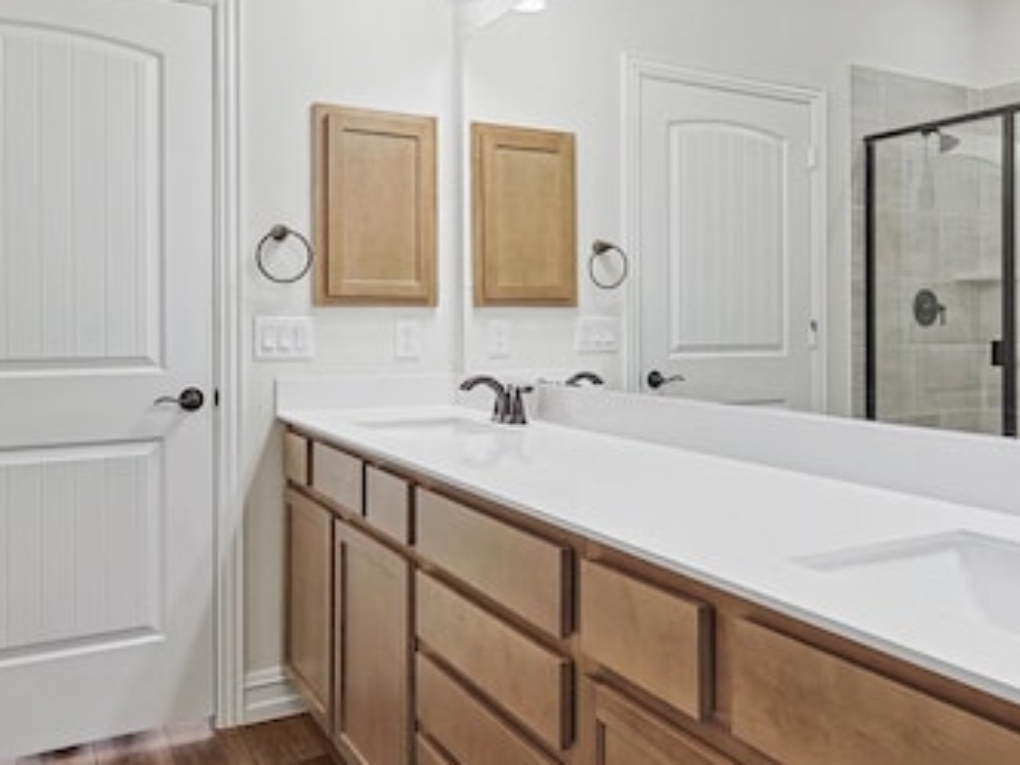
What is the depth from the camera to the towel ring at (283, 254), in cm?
276.6
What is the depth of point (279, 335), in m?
2.783
